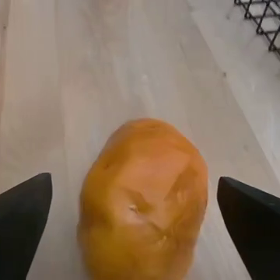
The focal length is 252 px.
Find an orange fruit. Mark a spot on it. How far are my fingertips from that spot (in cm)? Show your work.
Where the fingertips would meet: at (139, 184), depth ≈ 10.9 cm
Orange fruit: at (145, 193), depth ≈ 10.7 cm
Ahead = object depth − fingertip depth = 10.7 − 10.9 = -0.2 cm
Right of the fingertips ≈ 0.2 cm
Down from the fingertips ≈ 0.4 cm
Total distance = √(ahead² + right² + down²) = √((-0.2)² + 0.2² + 0.4²) = 0.5 cm
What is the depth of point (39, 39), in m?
0.235
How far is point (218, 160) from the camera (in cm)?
17.8
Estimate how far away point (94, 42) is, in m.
0.234
